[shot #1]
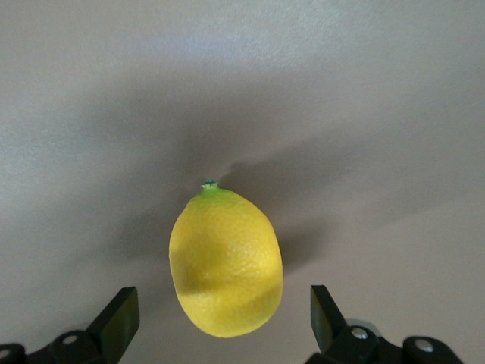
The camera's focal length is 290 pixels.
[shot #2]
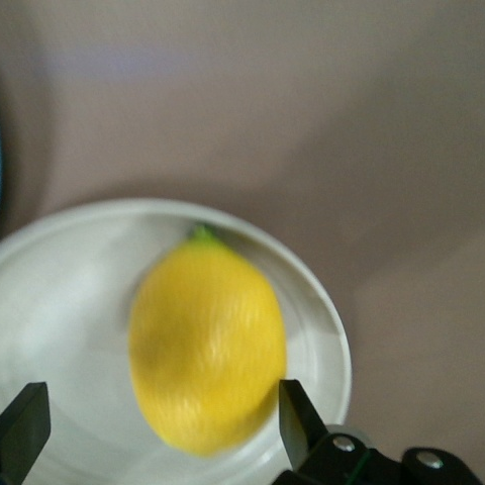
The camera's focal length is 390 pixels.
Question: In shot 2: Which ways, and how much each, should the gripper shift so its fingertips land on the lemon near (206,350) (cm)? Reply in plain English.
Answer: It needs 1.6 centimeters right, 2.3 centimeters up and 1.9 centimeters back.

